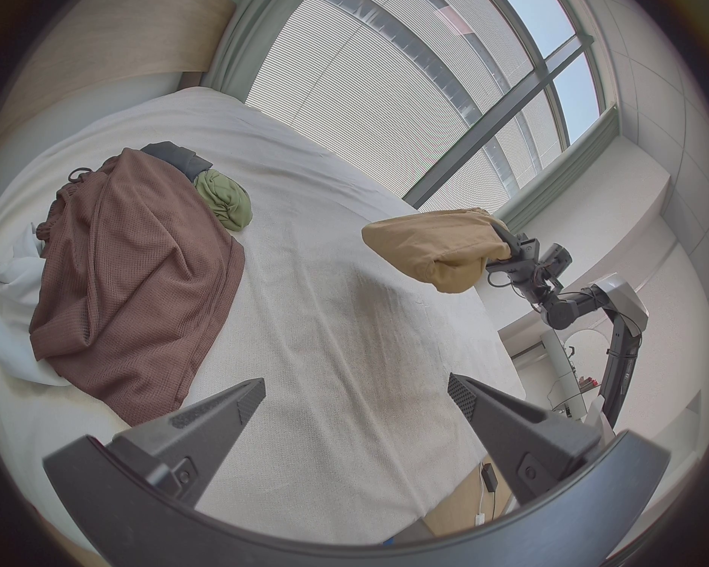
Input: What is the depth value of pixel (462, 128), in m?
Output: 1.095
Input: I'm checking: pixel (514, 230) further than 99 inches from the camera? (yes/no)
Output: no
